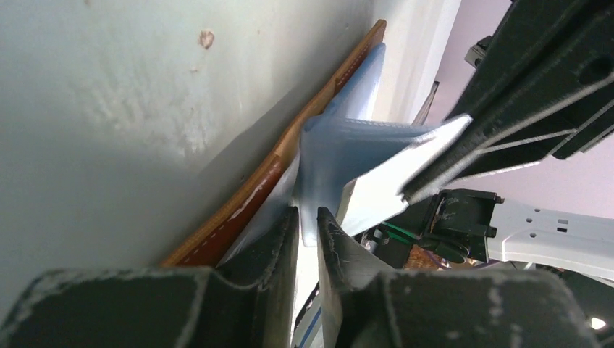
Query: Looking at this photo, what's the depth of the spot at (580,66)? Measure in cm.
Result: 10.6 cm
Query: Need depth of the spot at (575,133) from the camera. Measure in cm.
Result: 14.1 cm
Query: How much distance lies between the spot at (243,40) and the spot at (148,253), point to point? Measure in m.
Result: 0.058 m
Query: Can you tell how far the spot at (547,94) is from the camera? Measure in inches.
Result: 4.4 in
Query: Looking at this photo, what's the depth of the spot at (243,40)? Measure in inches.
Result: 3.1 in
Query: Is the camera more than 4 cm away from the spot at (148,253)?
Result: Yes
